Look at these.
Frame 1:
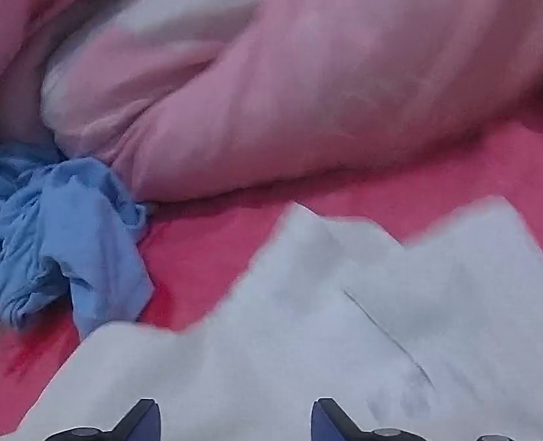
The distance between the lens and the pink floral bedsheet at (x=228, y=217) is 0.311 m.
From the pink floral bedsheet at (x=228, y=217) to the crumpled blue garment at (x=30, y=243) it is 0.127 m.
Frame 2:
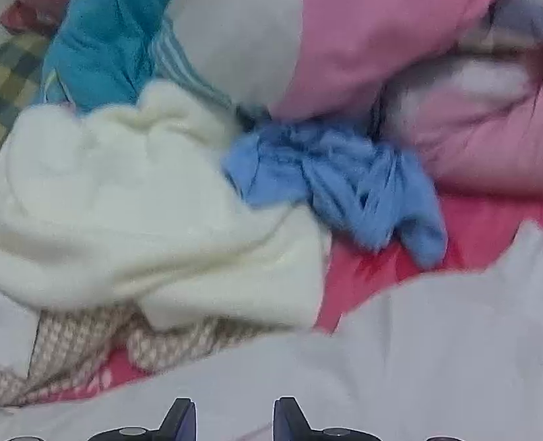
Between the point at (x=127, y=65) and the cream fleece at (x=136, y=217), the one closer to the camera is the cream fleece at (x=136, y=217).
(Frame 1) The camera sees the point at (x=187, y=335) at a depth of 0.223 m.
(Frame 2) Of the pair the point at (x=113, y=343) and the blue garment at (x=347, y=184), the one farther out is the blue garment at (x=347, y=184).
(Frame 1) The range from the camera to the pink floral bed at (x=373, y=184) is 0.285 m.
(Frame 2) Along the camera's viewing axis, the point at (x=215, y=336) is 0.453 m out.
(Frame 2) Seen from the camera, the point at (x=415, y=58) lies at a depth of 0.471 m.
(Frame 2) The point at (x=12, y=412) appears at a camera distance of 0.418 m.
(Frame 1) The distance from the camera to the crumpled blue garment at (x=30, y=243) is 0.283 m.
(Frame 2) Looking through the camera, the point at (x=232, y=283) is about 0.447 m away.
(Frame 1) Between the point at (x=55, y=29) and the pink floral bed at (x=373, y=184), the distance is 0.240 m.
